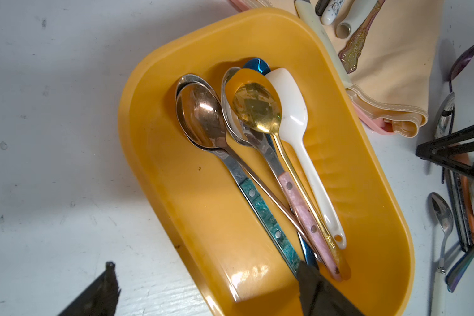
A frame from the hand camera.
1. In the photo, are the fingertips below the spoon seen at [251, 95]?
Yes
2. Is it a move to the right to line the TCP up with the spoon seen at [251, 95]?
Yes
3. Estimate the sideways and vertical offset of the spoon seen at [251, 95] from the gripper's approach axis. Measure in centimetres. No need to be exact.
4 right; 5 up
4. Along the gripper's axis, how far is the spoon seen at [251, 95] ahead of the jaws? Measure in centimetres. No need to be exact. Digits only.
10
